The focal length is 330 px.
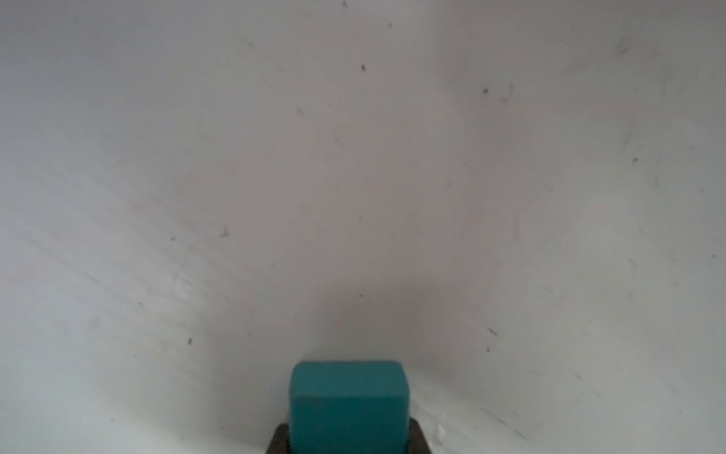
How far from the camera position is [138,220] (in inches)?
3.09

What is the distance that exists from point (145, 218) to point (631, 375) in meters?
0.138

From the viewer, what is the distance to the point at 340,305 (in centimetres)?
8.9

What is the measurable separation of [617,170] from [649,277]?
2.9cm

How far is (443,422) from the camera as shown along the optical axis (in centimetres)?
9.8

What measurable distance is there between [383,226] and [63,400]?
97 mm

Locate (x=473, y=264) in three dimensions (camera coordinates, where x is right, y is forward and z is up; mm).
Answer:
(29, 90, -10)

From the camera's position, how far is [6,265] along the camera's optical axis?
75 millimetres

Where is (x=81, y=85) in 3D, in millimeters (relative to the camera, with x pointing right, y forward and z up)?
(-64, 73, 30)

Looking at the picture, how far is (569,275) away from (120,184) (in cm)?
11.7

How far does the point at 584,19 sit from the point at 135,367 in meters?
0.138

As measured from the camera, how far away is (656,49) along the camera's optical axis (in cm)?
8.7

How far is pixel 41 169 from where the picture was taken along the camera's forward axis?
0.074 m

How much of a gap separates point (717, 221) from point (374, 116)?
0.094 m

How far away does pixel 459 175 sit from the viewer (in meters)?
0.086

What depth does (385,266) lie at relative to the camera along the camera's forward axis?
0.088 metres

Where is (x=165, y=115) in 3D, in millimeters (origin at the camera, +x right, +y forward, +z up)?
(-46, 76, 24)

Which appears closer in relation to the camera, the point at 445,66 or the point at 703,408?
the point at 445,66

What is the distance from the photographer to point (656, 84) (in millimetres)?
88

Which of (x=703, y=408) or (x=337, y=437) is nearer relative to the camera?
(x=337, y=437)
